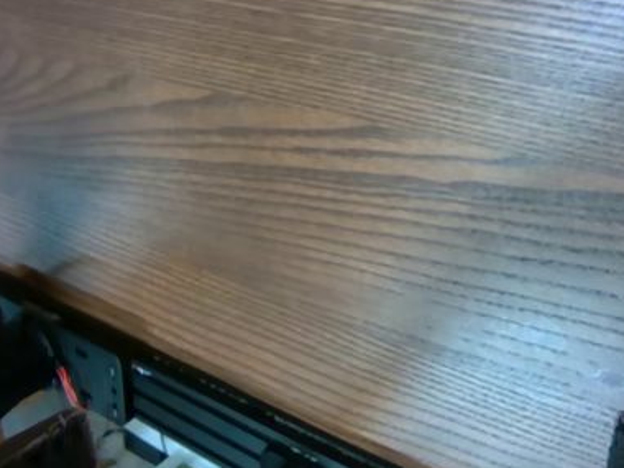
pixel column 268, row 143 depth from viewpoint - 310 mm.
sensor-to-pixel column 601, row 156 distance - 218 mm.
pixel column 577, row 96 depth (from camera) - 217 mm.
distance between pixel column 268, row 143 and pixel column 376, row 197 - 73 mm.
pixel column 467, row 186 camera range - 253 mm.
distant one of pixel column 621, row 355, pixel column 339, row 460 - Pixel column 339, row 460.
